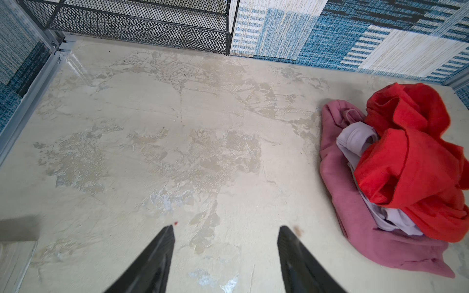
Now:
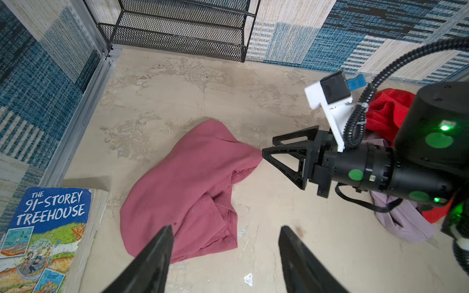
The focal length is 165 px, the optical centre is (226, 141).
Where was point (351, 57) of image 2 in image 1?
[353, 51]
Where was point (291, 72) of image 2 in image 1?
[286, 69]
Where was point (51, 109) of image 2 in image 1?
out of view
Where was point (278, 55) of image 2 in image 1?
[270, 49]
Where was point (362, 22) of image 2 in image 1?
[367, 9]
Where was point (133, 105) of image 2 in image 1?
[85, 113]
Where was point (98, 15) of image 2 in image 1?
out of view
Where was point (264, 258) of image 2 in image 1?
out of view
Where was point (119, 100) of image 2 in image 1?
[66, 106]
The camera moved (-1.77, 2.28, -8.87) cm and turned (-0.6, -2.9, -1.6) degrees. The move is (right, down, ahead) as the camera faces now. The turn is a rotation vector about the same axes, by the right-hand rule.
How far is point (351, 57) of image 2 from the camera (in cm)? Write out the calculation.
Same point in image 1: (353, 51)
Lens distortion: small, but non-square pixels can throw off triangulation
Estimated depth ≈ 54.1 cm
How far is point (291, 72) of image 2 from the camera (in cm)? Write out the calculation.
Same point in image 1: (286, 69)
Lens distortion: small
Without the rotation = (286, 69) rotated by (0.6, 2.9, 1.6) degrees = (298, 67)
Parallax in x = 298 − 291 = 7 px, too small to triangulate
Estimated depth ≈ 53.1 cm
